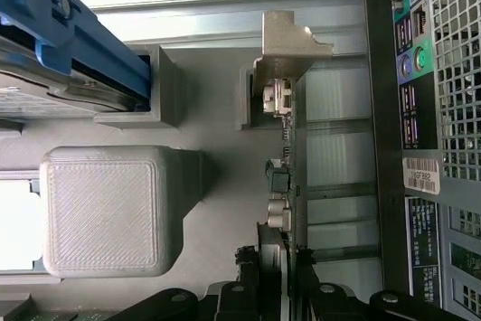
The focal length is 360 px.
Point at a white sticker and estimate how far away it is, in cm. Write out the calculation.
Location: (420, 171)
Endpoints: (421, 158), (421, 191)
Apparent span = 191 − 158 = 33 px
Actual span ≈ 1.7 cm
Distance = focal length × actual span ÷ apparent span = 360 × 1.7 ÷ 33 = 18.5 cm
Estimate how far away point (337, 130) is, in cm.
22.1
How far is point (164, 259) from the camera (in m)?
0.077
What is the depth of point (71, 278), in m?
0.078
